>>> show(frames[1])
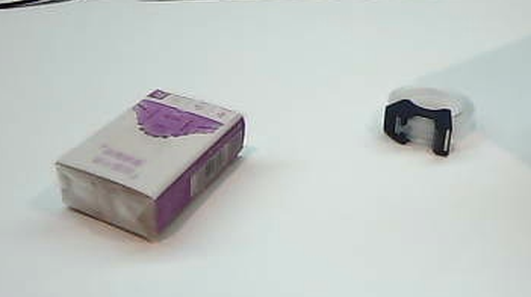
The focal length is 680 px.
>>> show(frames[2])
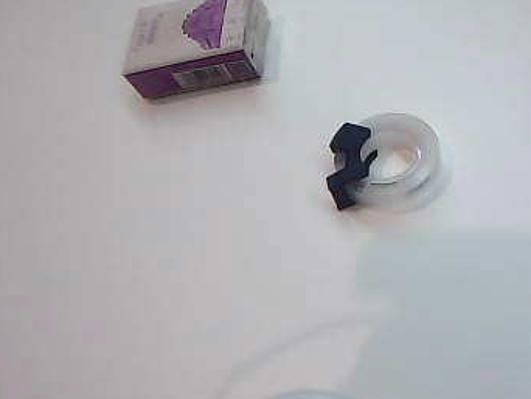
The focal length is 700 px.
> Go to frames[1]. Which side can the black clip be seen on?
Right.
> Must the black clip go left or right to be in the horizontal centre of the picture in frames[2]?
Left.
